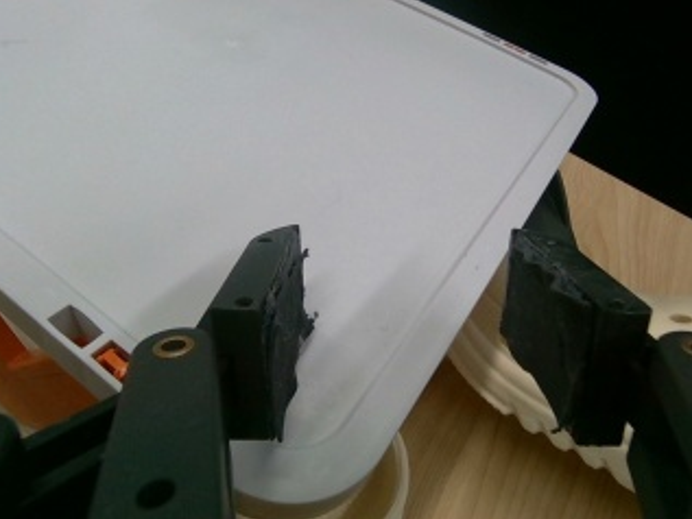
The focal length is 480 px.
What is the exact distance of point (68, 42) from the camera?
165mm

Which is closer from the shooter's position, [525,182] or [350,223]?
[350,223]

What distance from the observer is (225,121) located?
0.508 ft

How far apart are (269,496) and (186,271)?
55 millimetres

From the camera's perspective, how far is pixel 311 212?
0.135m

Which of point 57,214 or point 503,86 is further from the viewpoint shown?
point 503,86

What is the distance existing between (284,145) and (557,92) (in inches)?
5.55

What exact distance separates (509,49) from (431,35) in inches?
1.60

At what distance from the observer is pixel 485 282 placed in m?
0.125

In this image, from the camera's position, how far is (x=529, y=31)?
26.93 inches

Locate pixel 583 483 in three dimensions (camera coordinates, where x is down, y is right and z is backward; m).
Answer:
(0.133, 0.142, -0.276)

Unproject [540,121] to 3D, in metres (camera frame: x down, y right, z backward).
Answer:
(-0.058, 0.082, -0.196)

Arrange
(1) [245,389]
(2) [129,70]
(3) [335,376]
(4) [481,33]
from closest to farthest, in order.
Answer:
(1) [245,389], (3) [335,376], (2) [129,70], (4) [481,33]

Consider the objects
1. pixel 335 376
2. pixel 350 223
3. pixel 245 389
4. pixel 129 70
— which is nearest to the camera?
pixel 245 389

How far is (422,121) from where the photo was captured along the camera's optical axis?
17.8cm

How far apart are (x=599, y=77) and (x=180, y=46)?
26.28 inches

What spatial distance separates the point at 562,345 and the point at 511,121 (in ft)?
0.446

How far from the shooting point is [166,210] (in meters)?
0.125

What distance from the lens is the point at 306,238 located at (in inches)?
5.05

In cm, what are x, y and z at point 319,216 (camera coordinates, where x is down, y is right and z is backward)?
(-1.2, -0.7, -13.4)

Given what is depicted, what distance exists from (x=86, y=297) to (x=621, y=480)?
0.961 feet

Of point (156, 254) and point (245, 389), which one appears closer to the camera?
point (245, 389)

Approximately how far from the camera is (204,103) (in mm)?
159
